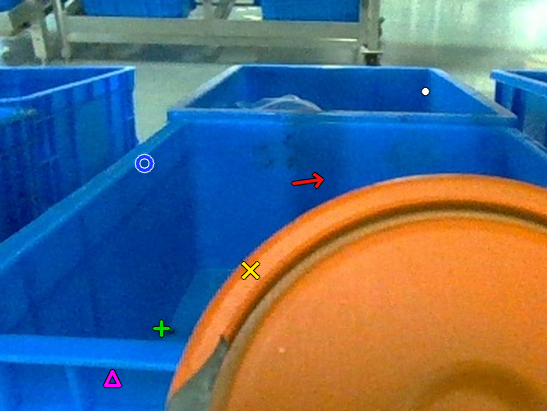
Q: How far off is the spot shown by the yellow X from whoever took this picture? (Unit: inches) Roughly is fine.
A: It's roughly 3 inches from the lens.
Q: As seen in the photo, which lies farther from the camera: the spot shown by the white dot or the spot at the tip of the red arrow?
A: The spot shown by the white dot lies farther out.
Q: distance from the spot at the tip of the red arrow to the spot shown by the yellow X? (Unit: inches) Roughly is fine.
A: That's roughly 21 inches.
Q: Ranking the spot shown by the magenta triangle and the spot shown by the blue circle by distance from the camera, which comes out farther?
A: That's the spot shown by the blue circle.
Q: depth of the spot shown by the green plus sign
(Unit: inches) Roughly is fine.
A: Its depth is about 20 inches.
